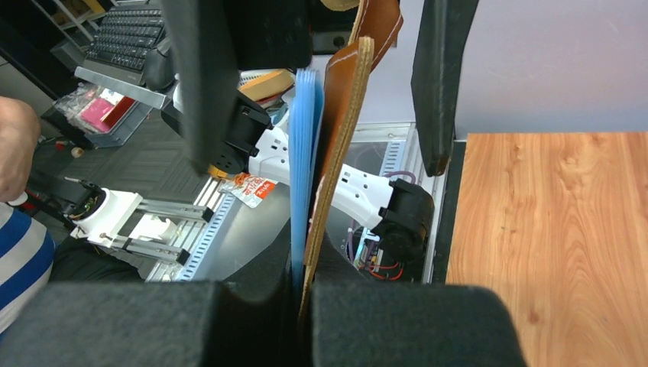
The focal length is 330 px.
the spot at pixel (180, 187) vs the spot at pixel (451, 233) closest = spot at pixel (451, 233)
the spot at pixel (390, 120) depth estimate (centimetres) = 75.1
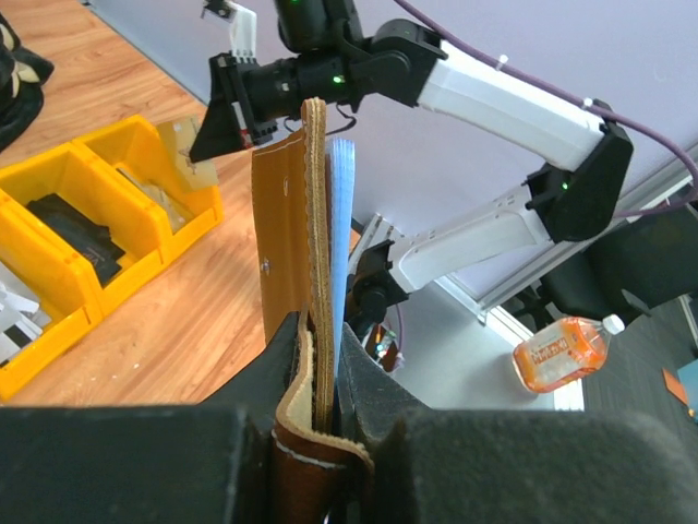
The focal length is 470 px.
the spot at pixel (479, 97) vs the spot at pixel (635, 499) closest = spot at pixel (635, 499)
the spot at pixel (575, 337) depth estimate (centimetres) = 84.4
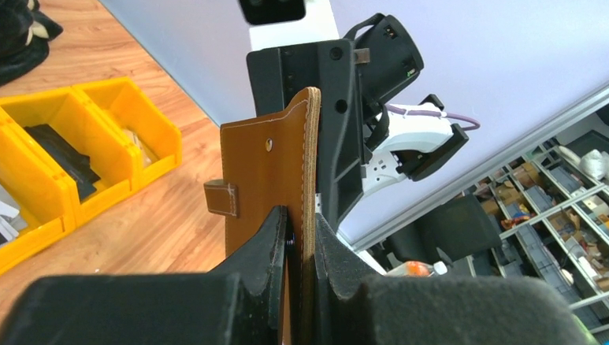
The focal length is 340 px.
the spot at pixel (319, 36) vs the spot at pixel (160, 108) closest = spot at pixel (319, 36)
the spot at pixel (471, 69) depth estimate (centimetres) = 76.2
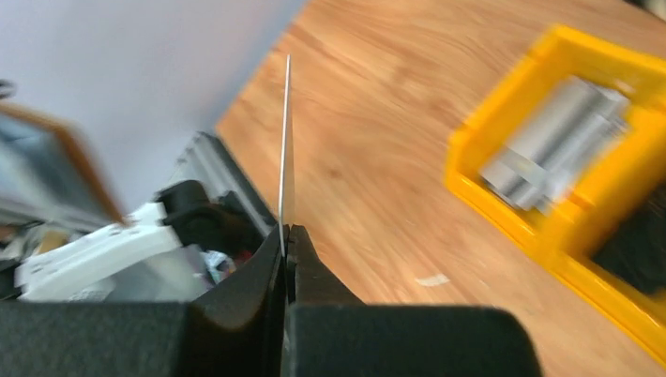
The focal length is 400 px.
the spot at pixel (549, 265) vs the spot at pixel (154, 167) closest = spot at pixel (549, 265)
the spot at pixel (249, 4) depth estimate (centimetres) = 75.1
